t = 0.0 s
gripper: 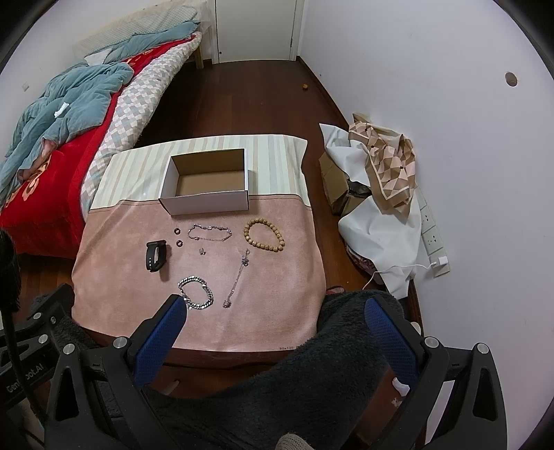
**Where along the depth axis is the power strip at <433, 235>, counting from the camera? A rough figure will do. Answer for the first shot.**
approx. 65 cm

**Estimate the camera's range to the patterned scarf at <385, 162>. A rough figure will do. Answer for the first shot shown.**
approx. 75 cm

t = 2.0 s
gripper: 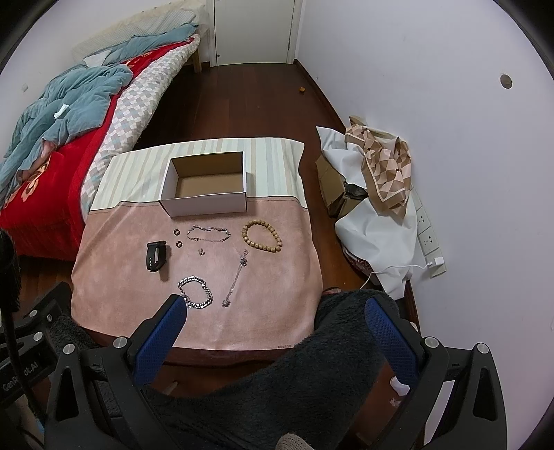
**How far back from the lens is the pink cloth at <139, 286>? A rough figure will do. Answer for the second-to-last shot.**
approx. 37 cm

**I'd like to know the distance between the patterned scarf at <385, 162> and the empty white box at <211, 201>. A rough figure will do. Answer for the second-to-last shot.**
approx. 70 cm

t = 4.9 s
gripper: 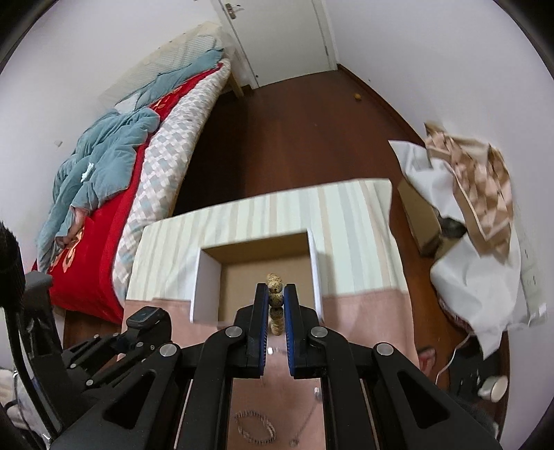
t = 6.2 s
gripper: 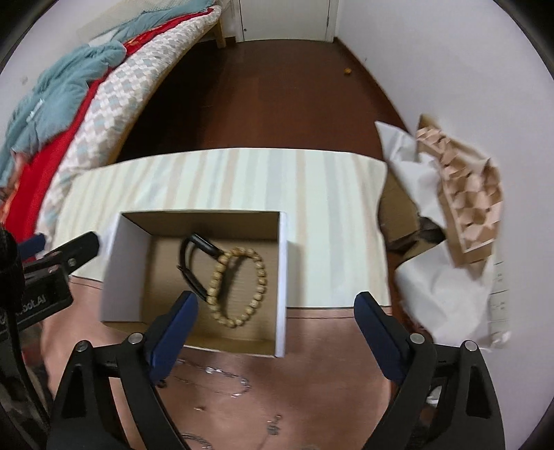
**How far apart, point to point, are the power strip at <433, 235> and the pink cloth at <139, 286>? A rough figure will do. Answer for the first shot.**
approx. 93 cm

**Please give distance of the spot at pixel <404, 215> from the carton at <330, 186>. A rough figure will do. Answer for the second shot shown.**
approx. 34 cm

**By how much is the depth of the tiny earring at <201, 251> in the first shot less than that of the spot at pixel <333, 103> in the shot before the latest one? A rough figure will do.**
93 cm

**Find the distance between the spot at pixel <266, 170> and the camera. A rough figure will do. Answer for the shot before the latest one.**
approx. 115 cm

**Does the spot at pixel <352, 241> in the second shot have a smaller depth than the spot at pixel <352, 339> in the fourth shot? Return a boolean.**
false

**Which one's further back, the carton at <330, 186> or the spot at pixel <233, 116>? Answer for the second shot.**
the spot at pixel <233, 116>

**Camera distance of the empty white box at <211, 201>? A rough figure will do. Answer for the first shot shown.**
approx. 41 cm

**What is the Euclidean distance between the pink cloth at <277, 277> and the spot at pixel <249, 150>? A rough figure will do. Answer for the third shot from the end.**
approx. 35 cm

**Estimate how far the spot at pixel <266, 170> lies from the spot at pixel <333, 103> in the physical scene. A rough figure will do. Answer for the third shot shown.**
approx. 81 cm

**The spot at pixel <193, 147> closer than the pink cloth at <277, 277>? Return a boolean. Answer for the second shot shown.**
false

